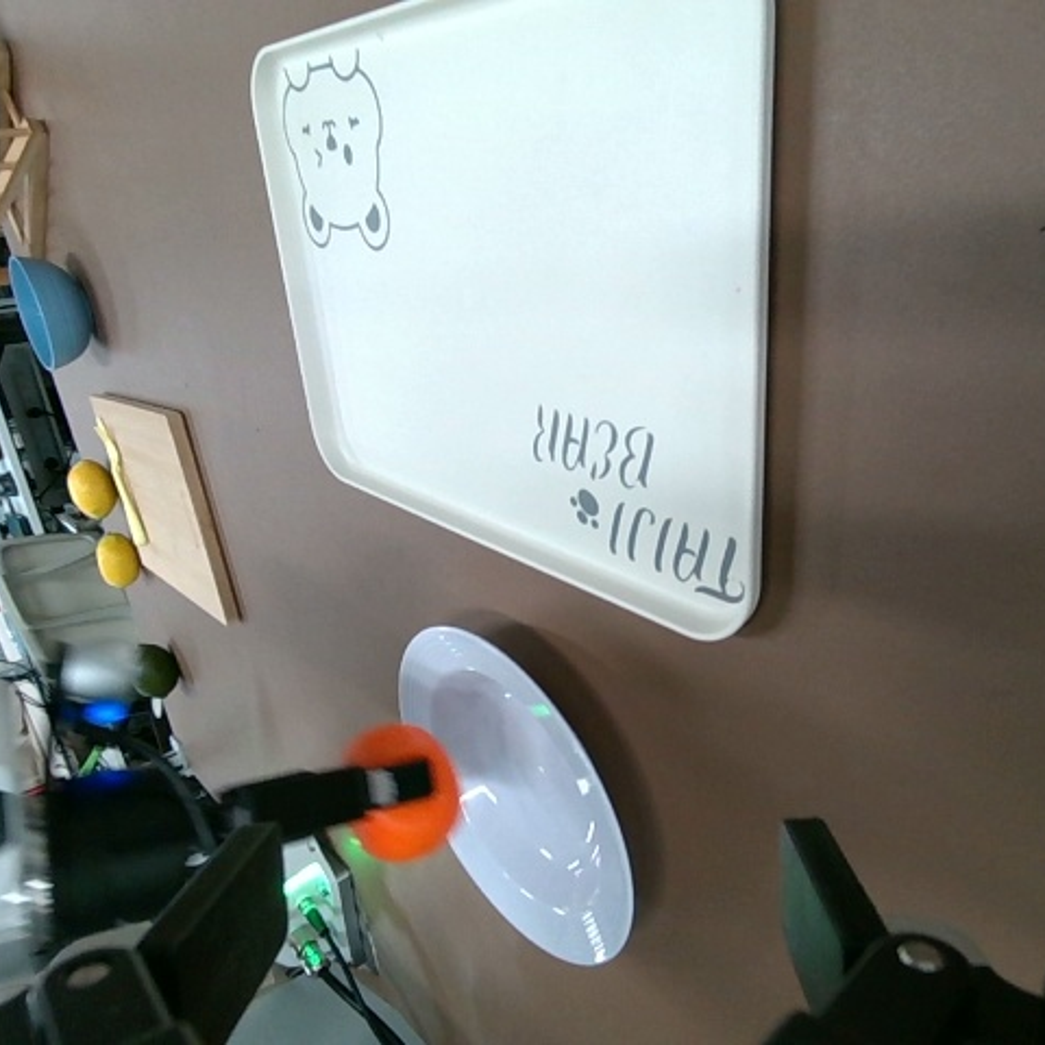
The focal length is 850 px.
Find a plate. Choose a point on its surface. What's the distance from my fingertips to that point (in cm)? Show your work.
Where the fingertips would meet: at (535, 832), depth ≈ 16.4 cm
Plate: at (530, 841), depth ≈ 54.3 cm
Ahead = object depth - fingertip depth = 54.3 - 16.4 = 37.9 cm
Right of the fingertips ≈ -2.8 cm
Down from the fingertips ≈ 14.4 cm
Total distance = √(ahead² + right² + down²) = √(37.9² + (-2.8)² + 14.4²) = 40.6 cm
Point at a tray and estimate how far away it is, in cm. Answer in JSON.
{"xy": [545, 281], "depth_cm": 38.2}
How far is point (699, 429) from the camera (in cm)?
33.9
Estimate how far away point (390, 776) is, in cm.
48.9
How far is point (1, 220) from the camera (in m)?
1.005
